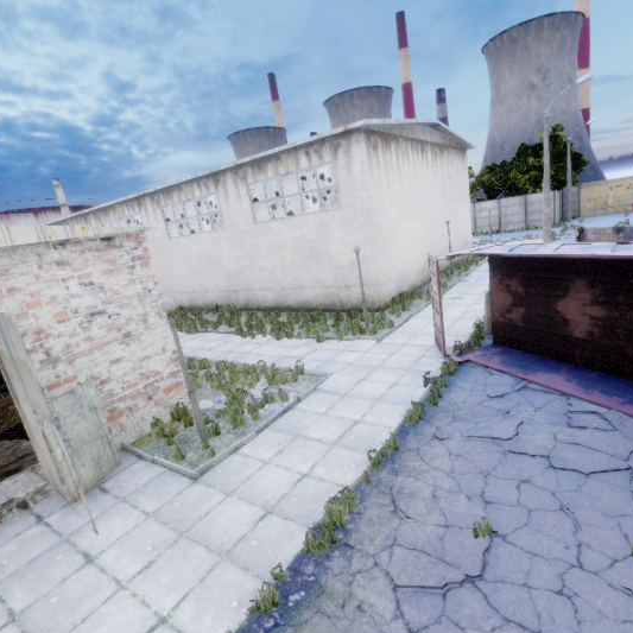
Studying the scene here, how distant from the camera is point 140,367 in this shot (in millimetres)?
9848

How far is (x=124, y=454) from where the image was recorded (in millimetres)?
9175

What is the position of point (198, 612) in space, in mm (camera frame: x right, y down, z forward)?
(-1502, 3794, 4902)

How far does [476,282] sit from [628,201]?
120 feet

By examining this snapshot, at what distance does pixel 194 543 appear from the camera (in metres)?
6.05

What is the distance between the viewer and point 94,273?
8.98 meters

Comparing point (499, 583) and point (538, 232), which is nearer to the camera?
point (499, 583)

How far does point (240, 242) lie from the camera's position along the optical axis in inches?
859

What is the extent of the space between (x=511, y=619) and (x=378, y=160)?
1677cm

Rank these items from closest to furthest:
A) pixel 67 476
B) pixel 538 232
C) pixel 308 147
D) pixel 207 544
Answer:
pixel 207 544 < pixel 67 476 < pixel 308 147 < pixel 538 232

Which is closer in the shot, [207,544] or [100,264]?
[207,544]

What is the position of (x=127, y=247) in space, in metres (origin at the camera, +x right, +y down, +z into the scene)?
(-4.61, -1.68, 9.57)

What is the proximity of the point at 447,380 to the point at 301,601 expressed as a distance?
20.2ft

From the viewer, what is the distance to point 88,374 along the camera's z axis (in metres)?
8.89

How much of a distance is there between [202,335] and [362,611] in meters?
16.2

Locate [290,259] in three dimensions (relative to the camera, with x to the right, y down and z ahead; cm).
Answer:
(-134, -298, 2001)

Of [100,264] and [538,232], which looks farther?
[538,232]

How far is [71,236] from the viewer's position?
330 inches

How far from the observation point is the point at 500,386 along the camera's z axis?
8985mm

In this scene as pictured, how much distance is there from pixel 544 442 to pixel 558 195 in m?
45.9

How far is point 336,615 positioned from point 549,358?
8.29 m

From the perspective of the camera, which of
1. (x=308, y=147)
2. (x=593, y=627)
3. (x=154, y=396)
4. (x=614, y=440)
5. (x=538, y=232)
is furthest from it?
(x=538, y=232)

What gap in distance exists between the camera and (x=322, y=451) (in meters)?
7.79
